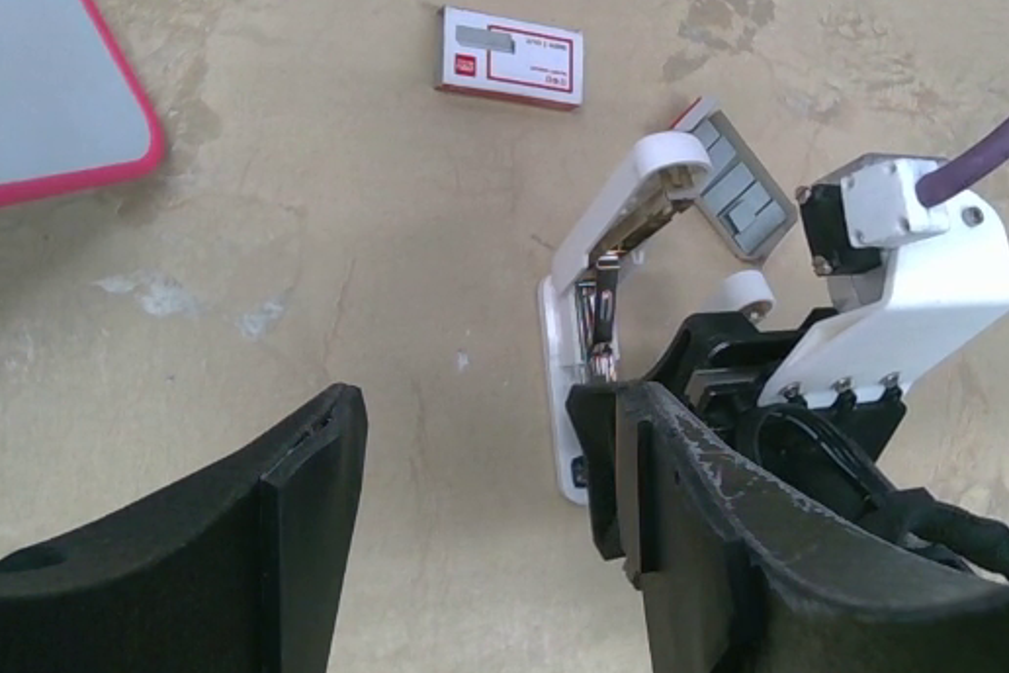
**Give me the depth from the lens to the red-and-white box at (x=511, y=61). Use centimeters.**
Along the camera's viewing axis, the red-and-white box at (x=511, y=61) is 38.4 cm out.

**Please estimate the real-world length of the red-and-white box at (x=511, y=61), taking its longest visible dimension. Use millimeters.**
The actual length of the red-and-white box at (x=511, y=61) is close to 68 mm.

